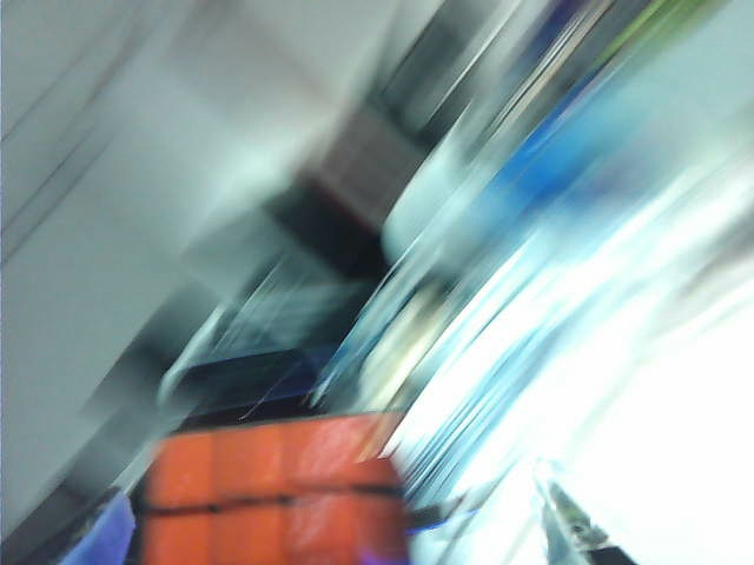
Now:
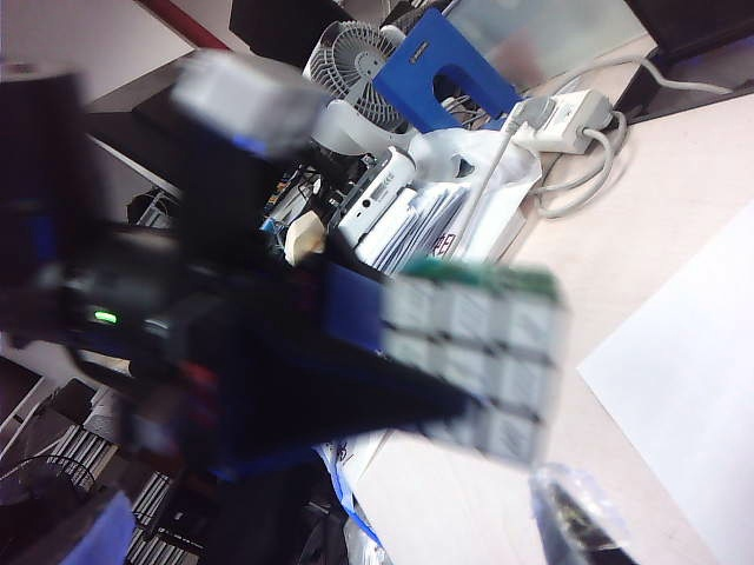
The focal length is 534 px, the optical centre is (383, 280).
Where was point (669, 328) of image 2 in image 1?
out of view
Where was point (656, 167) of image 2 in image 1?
out of view
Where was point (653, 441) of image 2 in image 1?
out of view
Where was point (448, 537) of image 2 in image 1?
out of view
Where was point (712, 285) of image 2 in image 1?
out of view
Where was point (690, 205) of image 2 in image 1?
out of view
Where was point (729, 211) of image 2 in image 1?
out of view
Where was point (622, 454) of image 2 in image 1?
out of view
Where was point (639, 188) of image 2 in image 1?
out of view
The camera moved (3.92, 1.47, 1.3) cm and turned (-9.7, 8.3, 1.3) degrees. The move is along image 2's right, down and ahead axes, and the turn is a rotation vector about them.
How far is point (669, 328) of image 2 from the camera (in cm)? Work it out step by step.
Match in image 1: out of view, so can't triangulate
Estimated depth: about 33.6 cm
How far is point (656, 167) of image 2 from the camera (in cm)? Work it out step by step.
Match in image 1: out of view, so can't triangulate
Estimated depth: about 44.7 cm
